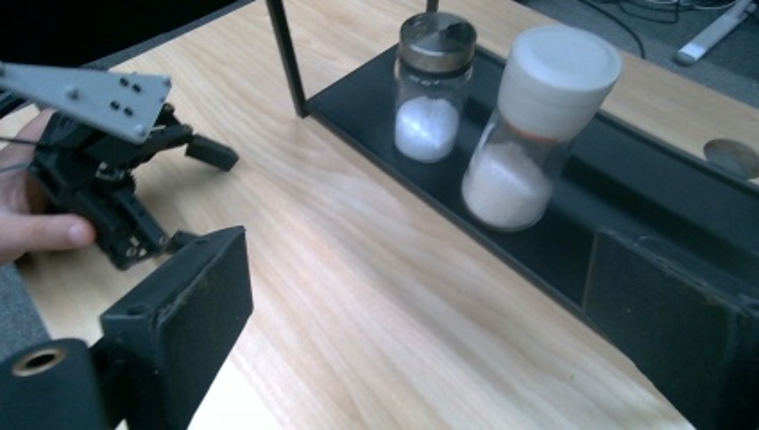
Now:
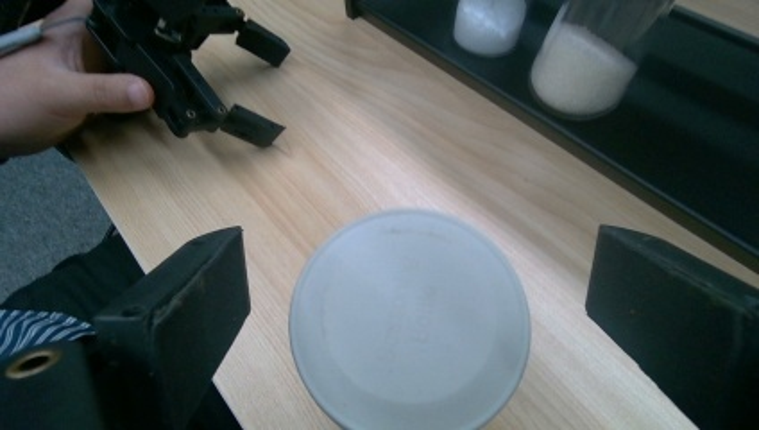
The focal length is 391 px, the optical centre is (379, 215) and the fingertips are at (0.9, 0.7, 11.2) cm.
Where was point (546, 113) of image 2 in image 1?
[477, 224]
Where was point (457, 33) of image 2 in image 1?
[397, 141]
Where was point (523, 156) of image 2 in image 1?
[457, 265]
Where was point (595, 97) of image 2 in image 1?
[517, 215]
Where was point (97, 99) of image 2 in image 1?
[36, 242]
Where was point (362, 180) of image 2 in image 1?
[304, 295]
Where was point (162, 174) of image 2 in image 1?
[108, 290]
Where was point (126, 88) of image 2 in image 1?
[66, 231]
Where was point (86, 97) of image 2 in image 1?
[25, 241]
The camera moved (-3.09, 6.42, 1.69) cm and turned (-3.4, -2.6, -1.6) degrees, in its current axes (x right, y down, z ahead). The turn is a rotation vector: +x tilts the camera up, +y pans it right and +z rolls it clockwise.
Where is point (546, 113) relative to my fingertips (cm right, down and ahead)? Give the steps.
In image 1: (477, 224)
Lens distortion: small
Corrected for the turn = (477, 224) rotated by (3.4, 2.6, 1.6) degrees = (496, 204)
Shift in y = 204 - 113 = 91 px
Pixels from centre = 204 - 215 = -11 px
Depth = (focal length × move down - pixels from centre × move ahead) / shift = (391 × 6.42 - (-11) × 1.69) / 91 = (2510.22 - (-18.59)) / 91 = 2528.81 / 91 = 27.8 cm
Right of the camera = (x - centre x) × depth / focal length = (546 - 379) × 27.8 / 391 = 11.9 cm
Down from the camera = (y - centre y) × depth / focal length = (113 - 215) × 27.8 / 391 = -7.3 cm
Offset = (right, down, depth) - fingertips = (11.9, -7.3, 27.8) - (0.9, 0.7, 11.2) = (11.0, -8.0, 16.6) cm
Would closing now pinch that exact spot? no
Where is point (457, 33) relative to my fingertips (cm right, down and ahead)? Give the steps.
In image 1: (397, 141)
Lens distortion: small
Corrected for the turn = (397, 141) rotated by (3.4, 2.6, 1.6) degrees = (418, 117)
Shift in y = 117 - 33 = 84 px
Pixels from centre = 117 - 215 = -98 px
Depth = (focal length × move down - pixels from centre × move ahead) / shift = (391 × 6.42 - (-98) × 1.69) / 84 = (2510.22 - (-165.62)) / 84 = 2675.84 / 84 = 31.9 cm
Right of the camera ≈ 6.4 cm
Down from the camera ≈ -15.0 cm
Offset = (right, down, depth) - fingertips = (6.4, -15.0, 31.9) - (0.9, 0.7, 11.2) = (5.5, -15.7, 20.7) cm
Would closing now pinch that exact spot? no
